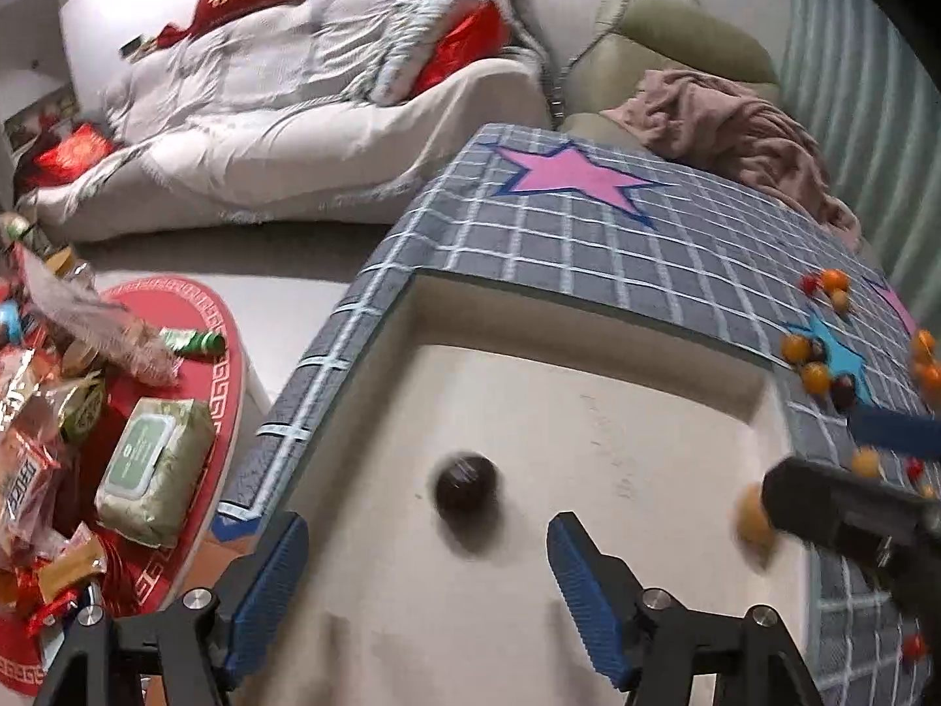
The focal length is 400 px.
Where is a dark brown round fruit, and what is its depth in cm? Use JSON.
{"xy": [464, 485], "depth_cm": 13.9}
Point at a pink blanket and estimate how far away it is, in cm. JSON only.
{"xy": [708, 123], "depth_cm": 55.5}
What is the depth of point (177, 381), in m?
0.459
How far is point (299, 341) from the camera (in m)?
0.991
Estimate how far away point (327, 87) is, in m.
1.087
